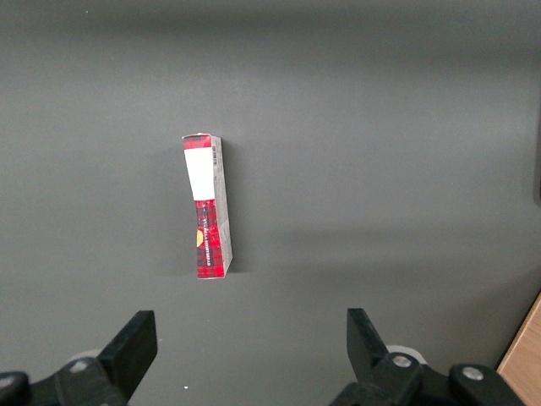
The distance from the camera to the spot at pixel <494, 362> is 24.7 in.
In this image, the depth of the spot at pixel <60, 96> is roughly 19.8 in.
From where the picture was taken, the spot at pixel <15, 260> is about 21.8 in away.
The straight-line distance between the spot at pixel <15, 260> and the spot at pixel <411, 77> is 28.0 in.
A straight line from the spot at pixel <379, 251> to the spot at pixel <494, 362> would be 13.4 in long.
